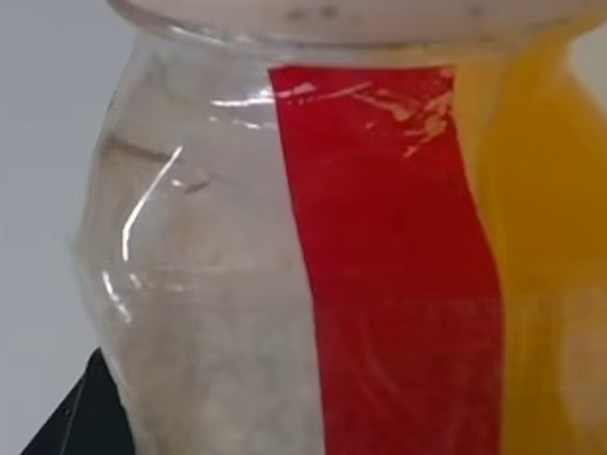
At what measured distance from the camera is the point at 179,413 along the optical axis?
64 mm

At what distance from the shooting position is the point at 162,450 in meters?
0.064

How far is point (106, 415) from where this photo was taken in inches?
2.72

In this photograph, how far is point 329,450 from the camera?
0.062 meters
